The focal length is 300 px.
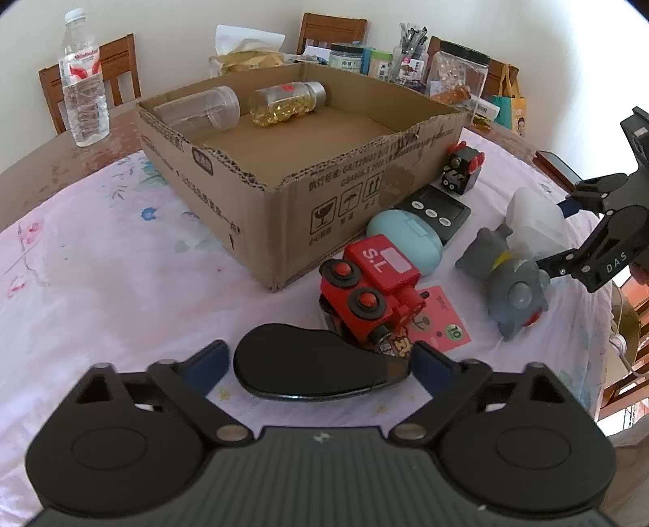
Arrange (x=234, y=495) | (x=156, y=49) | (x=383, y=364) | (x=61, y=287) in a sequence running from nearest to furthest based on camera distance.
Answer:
(x=234, y=495)
(x=383, y=364)
(x=61, y=287)
(x=156, y=49)

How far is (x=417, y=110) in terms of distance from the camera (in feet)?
0.939

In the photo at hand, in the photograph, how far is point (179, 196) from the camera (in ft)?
0.740

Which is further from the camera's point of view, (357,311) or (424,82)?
(424,82)

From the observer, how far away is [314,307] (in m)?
0.180

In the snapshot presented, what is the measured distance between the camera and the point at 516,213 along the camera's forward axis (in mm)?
219

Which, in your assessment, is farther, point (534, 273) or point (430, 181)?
point (430, 181)

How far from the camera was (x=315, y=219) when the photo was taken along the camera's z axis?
164 millimetres

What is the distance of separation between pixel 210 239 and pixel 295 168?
101 millimetres

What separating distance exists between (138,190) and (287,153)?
0.490ft

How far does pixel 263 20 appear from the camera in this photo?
1085mm

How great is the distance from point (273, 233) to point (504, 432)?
0.127 metres

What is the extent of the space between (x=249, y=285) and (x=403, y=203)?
144 mm

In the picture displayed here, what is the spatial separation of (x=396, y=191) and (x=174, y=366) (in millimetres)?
198

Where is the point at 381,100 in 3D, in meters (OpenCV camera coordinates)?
(0.071, -0.204, 0.313)

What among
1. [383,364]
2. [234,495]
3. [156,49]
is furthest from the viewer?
[156,49]

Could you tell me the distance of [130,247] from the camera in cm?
19.5

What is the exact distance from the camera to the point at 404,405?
144 mm

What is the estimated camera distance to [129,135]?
33.3 cm

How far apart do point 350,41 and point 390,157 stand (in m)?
1.357

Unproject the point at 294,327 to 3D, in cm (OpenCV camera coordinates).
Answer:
(-1.3, 2.7, 14.7)

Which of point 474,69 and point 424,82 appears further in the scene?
point 424,82

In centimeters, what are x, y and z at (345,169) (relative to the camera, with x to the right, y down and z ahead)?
(1.3, -5.5, 15.5)
